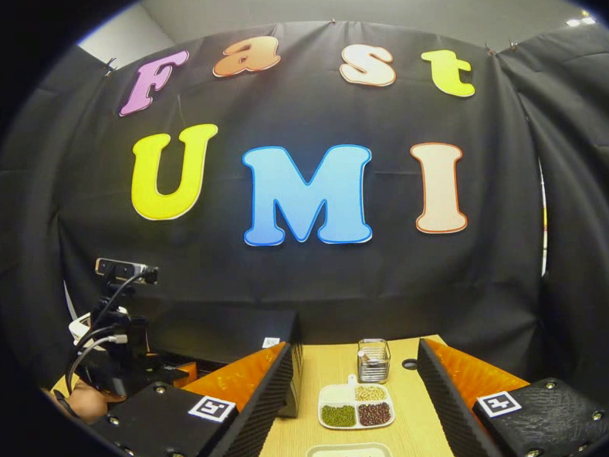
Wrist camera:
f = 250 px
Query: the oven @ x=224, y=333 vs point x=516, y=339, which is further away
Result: Point x=516, y=339
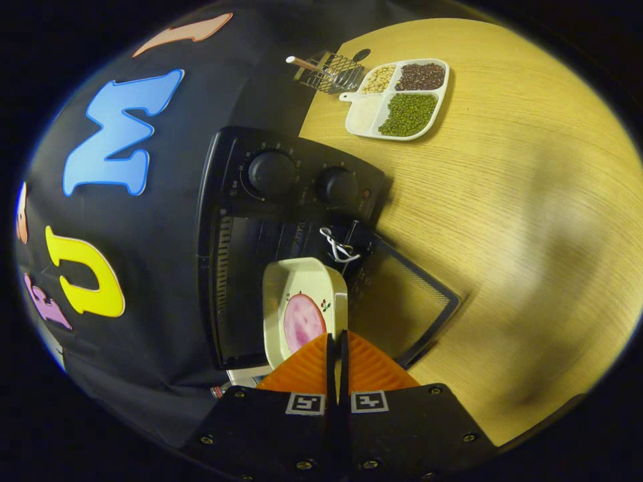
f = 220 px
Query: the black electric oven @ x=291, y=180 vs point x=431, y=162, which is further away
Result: Point x=431, y=162
